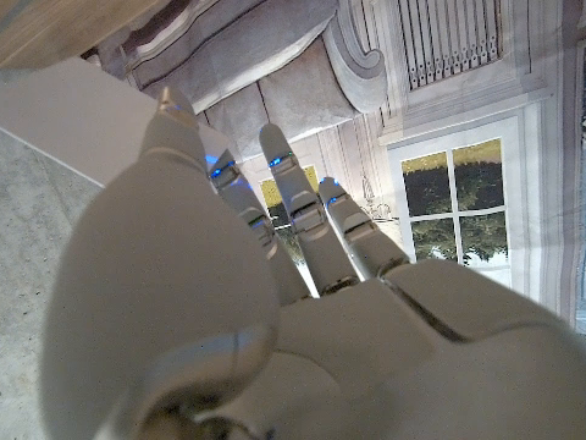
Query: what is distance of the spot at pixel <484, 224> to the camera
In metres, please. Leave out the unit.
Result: 0.605
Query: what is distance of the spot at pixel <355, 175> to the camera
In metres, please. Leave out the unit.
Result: 0.670
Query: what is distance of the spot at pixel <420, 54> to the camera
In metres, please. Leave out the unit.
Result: 0.543
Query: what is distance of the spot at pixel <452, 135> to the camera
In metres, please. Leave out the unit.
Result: 0.570
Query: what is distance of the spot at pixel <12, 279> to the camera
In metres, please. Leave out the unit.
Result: 0.675
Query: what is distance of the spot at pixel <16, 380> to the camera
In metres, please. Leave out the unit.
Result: 0.670
